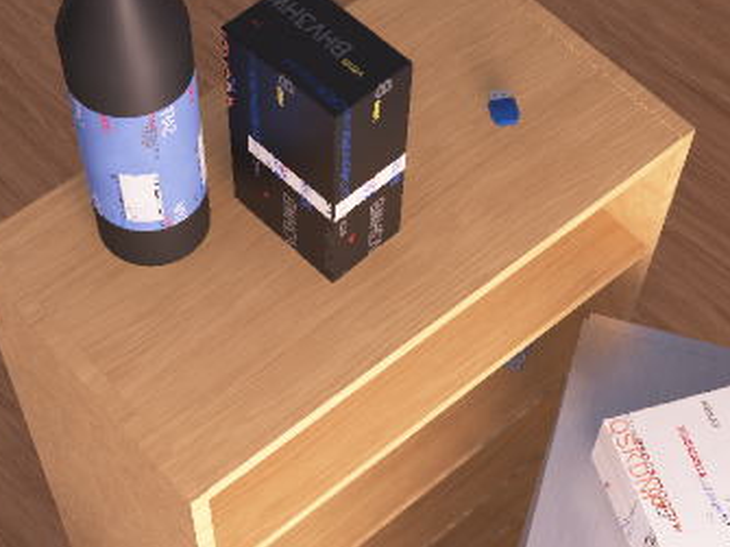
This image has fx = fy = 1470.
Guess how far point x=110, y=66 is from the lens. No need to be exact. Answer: 81 centimetres
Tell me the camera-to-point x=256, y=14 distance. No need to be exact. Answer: 87 centimetres
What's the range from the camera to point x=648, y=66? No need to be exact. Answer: 282 centimetres
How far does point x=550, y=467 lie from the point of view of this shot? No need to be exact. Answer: 105 centimetres
